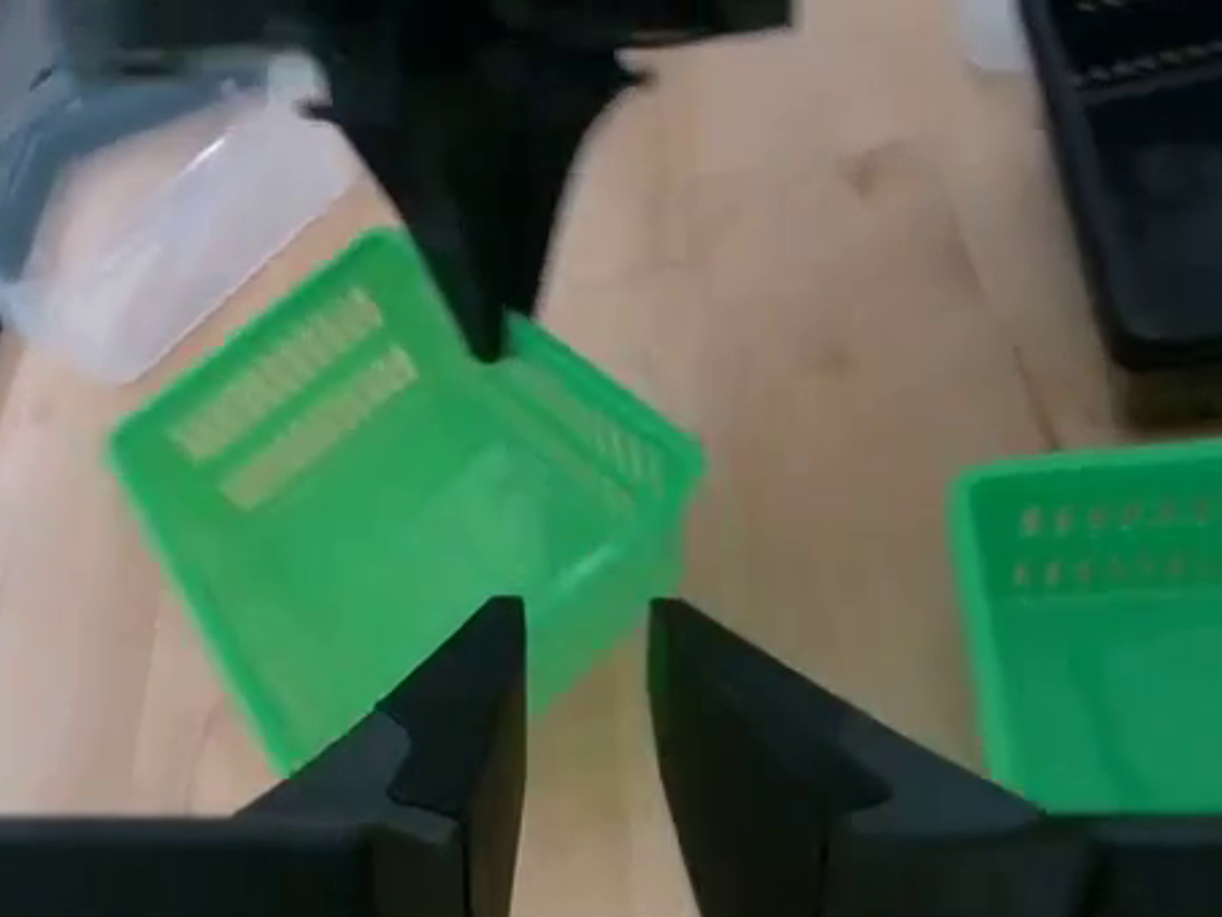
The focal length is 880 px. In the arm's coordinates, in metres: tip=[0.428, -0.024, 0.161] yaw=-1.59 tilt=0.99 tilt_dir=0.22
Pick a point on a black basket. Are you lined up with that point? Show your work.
Black basket: at (1212, 120)
Spot straight below the gripper: (757, 882)
Gap right in the picture ≈ 0.186 m
Gap up in the picture ≈ 0.219 m
Picture right, in the arm's axes = (cos(yaw), sin(yaw)) = (cos(-1.59), sin(-1.59)) = (-0.019, -1.000)
Picture up, in the arm's axes = (-sin(yaw), cos(yaw)) = (1.000, -0.019)
Move = gap right × picture right + gap up × picture up = 0.186 × (-0.019, -1.000) + 0.219 × (1.000, -0.019) = (0.215, -0.190) m
New position = tip + move = (0.428, -0.024) + (0.215, -0.190) = (0.643, -0.214) m
Length of the move = √(0.215² + (-0.190)²) = 0.287 m
Lined up (within 0.02 m)? 0.287 ≥ 0.02, so no
